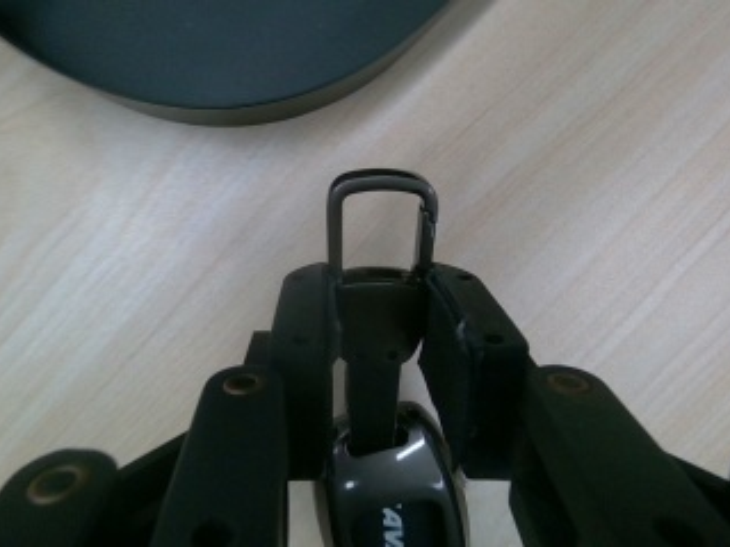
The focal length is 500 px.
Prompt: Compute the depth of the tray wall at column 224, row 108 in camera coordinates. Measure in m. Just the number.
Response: 0.11

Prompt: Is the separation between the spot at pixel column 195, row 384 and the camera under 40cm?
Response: Yes

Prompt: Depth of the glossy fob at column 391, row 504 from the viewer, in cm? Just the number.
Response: 10

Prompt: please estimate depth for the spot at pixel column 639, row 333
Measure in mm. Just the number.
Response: 168

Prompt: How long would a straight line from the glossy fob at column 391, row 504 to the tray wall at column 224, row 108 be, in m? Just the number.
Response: 0.10

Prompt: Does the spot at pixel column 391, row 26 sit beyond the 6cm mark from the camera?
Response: Yes

